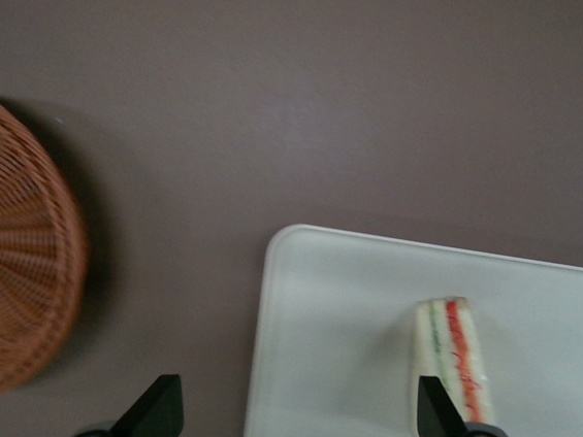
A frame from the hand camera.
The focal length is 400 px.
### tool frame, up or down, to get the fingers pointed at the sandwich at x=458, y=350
Down

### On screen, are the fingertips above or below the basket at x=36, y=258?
Below

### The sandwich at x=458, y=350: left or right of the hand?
Right

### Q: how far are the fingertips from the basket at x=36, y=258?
13.6 inches

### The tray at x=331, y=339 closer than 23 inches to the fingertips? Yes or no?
Yes

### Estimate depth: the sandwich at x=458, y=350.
14.0 inches

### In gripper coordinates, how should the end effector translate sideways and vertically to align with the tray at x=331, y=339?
0.5 inches to the right, 2.9 inches down

